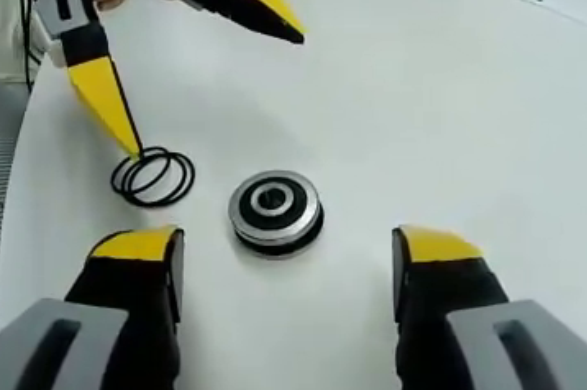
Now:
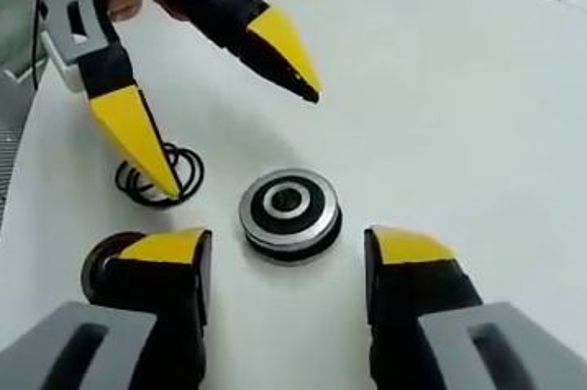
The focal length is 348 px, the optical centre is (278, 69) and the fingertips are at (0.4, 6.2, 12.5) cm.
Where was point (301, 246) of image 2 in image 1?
[286, 240]
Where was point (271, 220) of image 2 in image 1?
[258, 217]
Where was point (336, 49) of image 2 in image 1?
[324, 46]
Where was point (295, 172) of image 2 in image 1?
[281, 174]
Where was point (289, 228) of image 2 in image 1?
[274, 224]
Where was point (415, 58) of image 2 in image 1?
[398, 61]
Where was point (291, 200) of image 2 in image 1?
[276, 199]
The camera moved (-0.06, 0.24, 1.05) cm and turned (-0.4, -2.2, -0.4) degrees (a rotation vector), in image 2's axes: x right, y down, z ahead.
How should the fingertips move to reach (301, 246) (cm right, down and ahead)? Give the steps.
In image 1: (286, 240)
Lens distortion: too large to triangulate
Estimated depth ~ 12.7 cm
Right of the camera ~ 0.9 cm
Down from the camera ~ 7.1 cm
Offset = (right, down, depth) - fingertips = (0.9, 7.1, 12.7) - (0.4, 6.2, 12.5) = (0.5, 0.9, 0.2) cm
Between the fingers? yes
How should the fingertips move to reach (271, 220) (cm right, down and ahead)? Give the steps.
In image 1: (258, 217)
Lens distortion: small
With the camera's turn undone = (258, 217) rotated by (0.4, 2.2, 0.4) degrees = (270, 214)
Shift in y = 214 - 220 = -6 px, too small to triangulate
Estimated depth ~ 13.5 cm
Right of the camera ~ -0.3 cm
Down from the camera ~ 6.3 cm
Offset = (right, down, depth) - fingertips = (-0.3, 6.3, 13.5) - (0.4, 6.2, 12.5) = (-0.7, 0.1, 1.0) cm
Between the fingers? maybe
